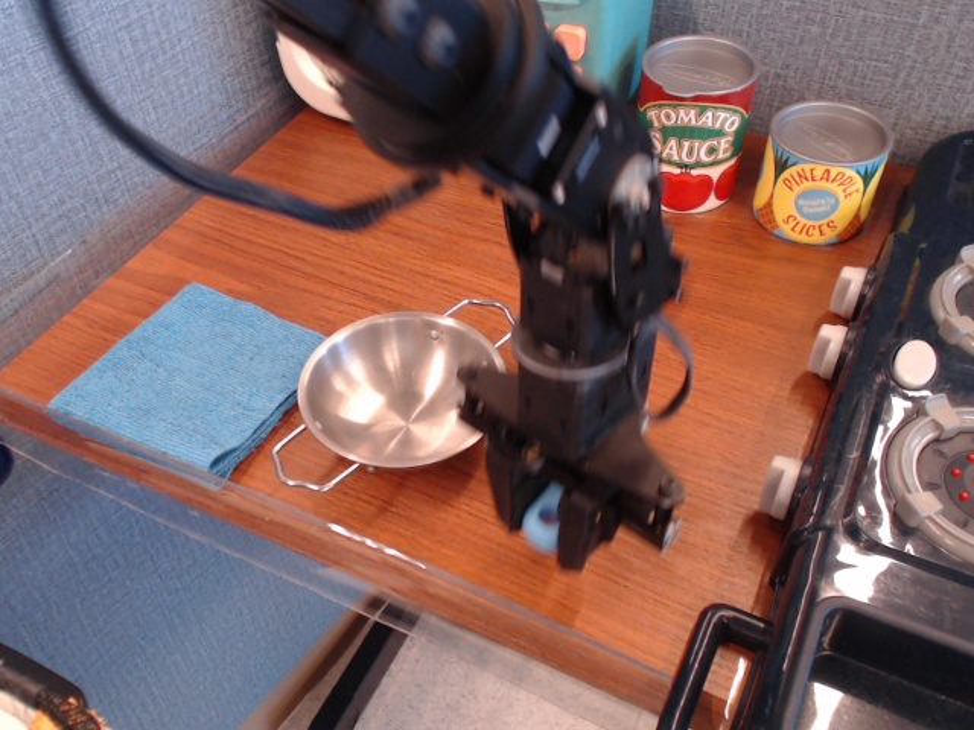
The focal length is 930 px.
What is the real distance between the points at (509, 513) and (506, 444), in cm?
3.7
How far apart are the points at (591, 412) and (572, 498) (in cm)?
3.9
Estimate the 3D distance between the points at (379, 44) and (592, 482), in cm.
21.2
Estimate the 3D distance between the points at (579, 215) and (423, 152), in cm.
5.8
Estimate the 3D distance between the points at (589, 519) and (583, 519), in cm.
0.3
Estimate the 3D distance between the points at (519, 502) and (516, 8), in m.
0.232
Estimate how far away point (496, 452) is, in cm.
35.9
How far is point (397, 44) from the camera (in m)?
0.169
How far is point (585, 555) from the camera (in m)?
0.357
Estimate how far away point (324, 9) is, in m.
0.158
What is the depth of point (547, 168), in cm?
23.2
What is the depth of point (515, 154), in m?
0.219
